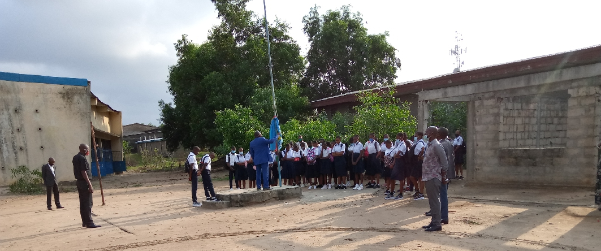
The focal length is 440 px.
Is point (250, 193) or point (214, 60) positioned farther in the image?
point (214, 60)

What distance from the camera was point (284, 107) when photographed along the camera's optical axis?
21.9 metres

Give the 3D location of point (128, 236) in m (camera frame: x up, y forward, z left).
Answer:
(-1.92, 7.61, 3.00)

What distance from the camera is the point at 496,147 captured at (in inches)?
468

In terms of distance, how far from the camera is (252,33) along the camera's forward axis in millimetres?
24766

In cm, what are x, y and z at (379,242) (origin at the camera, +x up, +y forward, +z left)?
(-167, 623, -113)

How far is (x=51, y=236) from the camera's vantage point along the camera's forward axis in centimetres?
789

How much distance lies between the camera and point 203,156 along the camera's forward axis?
11117mm

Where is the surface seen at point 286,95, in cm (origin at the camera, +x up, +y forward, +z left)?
(148, 2188, 68)

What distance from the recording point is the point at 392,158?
11.1m

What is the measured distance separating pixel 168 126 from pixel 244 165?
55.6 feet

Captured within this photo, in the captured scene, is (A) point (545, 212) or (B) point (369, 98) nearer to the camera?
(A) point (545, 212)

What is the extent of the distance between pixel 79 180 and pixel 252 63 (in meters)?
15.5

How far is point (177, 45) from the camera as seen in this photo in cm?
2705

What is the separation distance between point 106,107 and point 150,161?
21.2 ft

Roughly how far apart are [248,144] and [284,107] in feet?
13.1

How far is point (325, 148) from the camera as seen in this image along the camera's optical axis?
44.3 ft

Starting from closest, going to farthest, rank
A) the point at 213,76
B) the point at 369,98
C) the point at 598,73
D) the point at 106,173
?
the point at 598,73, the point at 369,98, the point at 213,76, the point at 106,173

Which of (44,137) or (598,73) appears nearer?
(598,73)

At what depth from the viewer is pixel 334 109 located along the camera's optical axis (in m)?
21.9

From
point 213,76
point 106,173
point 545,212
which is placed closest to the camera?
point 545,212

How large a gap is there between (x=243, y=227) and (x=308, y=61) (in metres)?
21.3

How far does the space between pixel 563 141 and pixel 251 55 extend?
15.0 m
